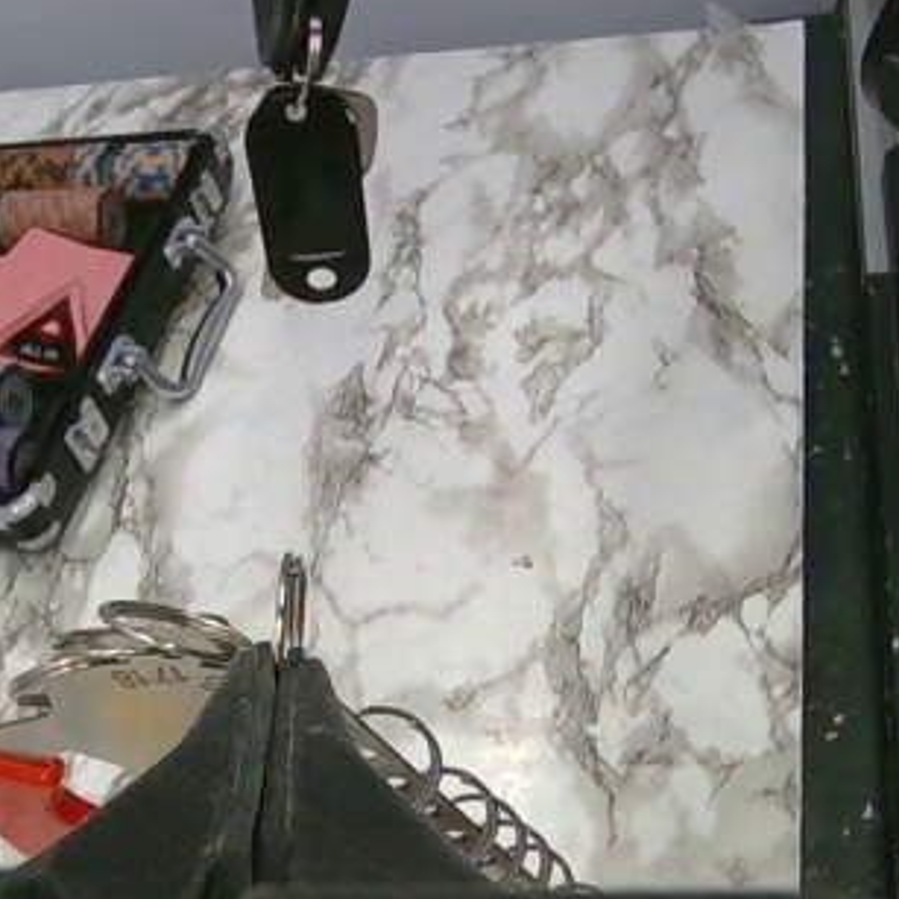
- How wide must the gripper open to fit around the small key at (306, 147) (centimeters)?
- I'd estimate 2.1 centimeters.
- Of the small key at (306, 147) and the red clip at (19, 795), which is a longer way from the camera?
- The small key is the more distant one.
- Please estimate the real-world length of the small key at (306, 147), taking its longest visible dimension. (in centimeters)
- Roughly 4.3 centimeters at its longest.
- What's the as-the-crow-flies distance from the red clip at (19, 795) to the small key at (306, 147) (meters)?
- I get 0.131 meters.
